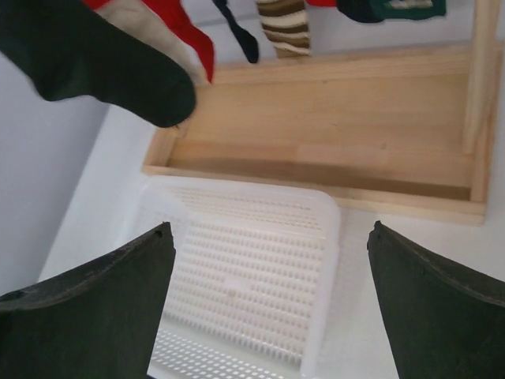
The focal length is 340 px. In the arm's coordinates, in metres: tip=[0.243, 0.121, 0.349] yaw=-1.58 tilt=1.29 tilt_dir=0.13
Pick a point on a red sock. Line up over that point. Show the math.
Red sock: pixel (182, 28)
Spot straight below the gripper: (389, 288)
Offset right in the picture ≈ -0.176 m
Offset up in the picture ≈ 0.301 m
Picture right, in the arm's axes = (cos(yaw), sin(yaw)) = (cos(-1.58), sin(-1.58)) = (-0.009, -1.000)
Picture up, in the arm's axes = (-sin(yaw), cos(yaw)) = (1.000, -0.009)
Move = offset right × picture right + offset up × picture up = -0.176 × (-0.009, -1.000) + 0.301 × (1.000, -0.009) = (0.303, 0.173) m
Goal = tip + move = (0.243, 0.121) + (0.303, 0.173) = (0.546, 0.294) m
Distance to move = √(0.303² + 0.173²) = 0.349 m
Lined up already (within 0.02 m)? 0.349 ≥ 0.02, so no
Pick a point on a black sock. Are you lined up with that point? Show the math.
Black sock: pixel (80, 58)
Spot straight below the gripper: (389, 288)
Offset right in the picture ≈ -0.200 m
Offset up in the picture ≈ 0.185 m
Picture right, in the arm's axes = (cos(yaw), sin(yaw)) = (cos(-1.58), sin(-1.58)) = (-0.009, -1.000)
Picture up, in the arm's axes = (-sin(yaw), cos(yaw)) = (1.000, -0.009)
Move = offset right × picture right + offset up × picture up = -0.200 × (-0.009, -1.000) + 0.185 × (1.000, -0.009) = (0.187, 0.198) m
Goal = tip + move = (0.243, 0.121) + (0.187, 0.198) = (0.430, 0.319) m
Distance to move = √(0.187² + 0.198²) = 0.272 m
Lined up (within 0.02 m)? 0.272 ≥ 0.02, so no
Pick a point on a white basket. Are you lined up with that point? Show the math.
White basket: pixel (256, 230)
Spot straight below the gripper: (389, 288)
Offset right in the picture ≈ -0.196 m
Offset up in the picture ≈ 0.099 m
Picture right, in the arm's axes = (cos(yaw), sin(yaw)) = (cos(-1.58), sin(-1.58)) = (-0.009, -1.000)
Picture up, in the arm's axes = (-sin(yaw), cos(yaw)) = (1.000, -0.009)
Move = offset right × picture right + offset up × picture up = -0.196 × (-0.009, -1.000) + 0.099 × (1.000, -0.009) = (0.101, 0.195) m
Goal = tip + move = (0.243, 0.121) + (0.101, 0.195) = (0.344, 0.316) m
Distance to move = √(0.101² + 0.195²) = 0.220 m
Lined up (within 0.02 m)? 0.220 ≥ 0.02, so no
